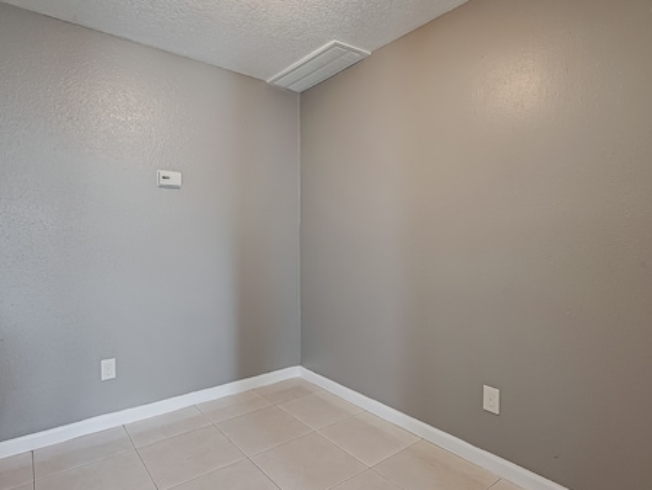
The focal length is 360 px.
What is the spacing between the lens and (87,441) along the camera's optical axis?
6.10 ft

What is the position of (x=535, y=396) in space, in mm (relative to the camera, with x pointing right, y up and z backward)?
(887, -645, -1584)

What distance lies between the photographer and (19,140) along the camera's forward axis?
1.71 metres

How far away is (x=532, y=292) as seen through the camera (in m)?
1.59

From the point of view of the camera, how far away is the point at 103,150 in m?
1.95

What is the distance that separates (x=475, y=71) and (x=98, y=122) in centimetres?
202

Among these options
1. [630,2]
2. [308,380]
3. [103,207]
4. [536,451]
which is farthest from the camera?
[308,380]

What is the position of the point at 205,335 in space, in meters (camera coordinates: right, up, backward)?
(-0.82, -0.61, -2.37)

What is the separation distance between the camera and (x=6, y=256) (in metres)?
1.68

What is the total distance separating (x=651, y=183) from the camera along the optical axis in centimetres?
129

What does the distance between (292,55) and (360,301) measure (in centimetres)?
164

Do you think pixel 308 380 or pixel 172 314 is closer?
pixel 172 314

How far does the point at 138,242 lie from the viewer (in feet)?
6.85

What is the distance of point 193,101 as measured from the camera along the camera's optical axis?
2272 millimetres

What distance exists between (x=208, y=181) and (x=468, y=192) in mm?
1611

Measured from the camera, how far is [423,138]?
1971mm

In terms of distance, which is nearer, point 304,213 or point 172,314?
point 172,314

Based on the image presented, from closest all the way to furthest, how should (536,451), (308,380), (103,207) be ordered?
(536,451) < (103,207) < (308,380)

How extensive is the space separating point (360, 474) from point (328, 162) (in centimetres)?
188

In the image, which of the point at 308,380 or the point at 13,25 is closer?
the point at 13,25

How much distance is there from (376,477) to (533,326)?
3.19 feet

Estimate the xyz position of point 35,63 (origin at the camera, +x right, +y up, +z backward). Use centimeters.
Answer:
(-150, 94, -174)

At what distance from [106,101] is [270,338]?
1880 millimetres
